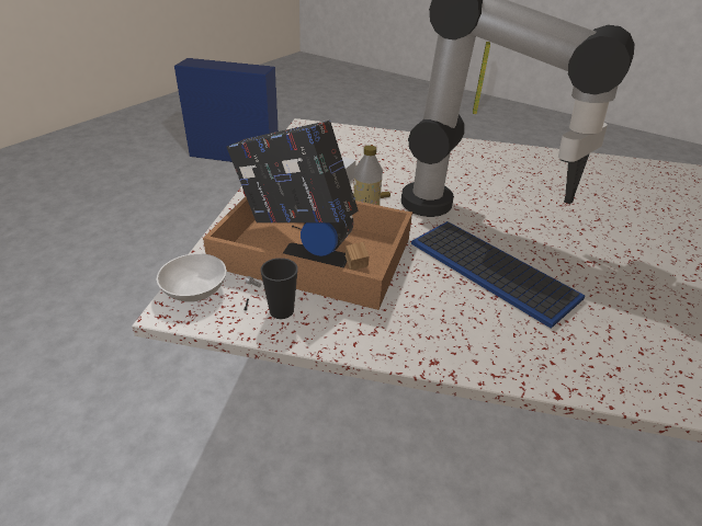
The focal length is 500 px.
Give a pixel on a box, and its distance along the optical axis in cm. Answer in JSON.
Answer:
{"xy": [294, 175], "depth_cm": 96.8}

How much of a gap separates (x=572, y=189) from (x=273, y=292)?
26.91 inches

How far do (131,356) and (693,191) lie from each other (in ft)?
6.27

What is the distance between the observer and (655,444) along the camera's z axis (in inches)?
63.79

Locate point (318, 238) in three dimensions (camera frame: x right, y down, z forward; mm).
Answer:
(-69, -52, 1042)

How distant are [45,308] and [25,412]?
0.52 m

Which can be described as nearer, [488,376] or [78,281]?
[488,376]

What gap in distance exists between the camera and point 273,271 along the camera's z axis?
0.93 meters

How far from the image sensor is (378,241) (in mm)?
1150

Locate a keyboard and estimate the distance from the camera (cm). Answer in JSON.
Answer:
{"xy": [500, 273], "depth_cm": 105.1}

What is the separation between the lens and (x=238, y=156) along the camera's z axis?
3.489ft

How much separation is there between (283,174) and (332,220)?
142mm

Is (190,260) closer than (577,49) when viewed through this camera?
No

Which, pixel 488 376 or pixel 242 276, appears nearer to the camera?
pixel 488 376

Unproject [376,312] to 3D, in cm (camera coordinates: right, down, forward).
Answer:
(5.0, 9.7, 96.3)

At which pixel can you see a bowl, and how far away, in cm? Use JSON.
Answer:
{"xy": [191, 276], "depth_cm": 101.6}

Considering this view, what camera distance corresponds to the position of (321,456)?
60.43 inches

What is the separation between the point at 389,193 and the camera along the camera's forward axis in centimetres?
131.5

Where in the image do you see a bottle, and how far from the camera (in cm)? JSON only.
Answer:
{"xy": [368, 178], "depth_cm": 114.2}

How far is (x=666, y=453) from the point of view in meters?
1.60

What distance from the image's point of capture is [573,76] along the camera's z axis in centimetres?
92.8
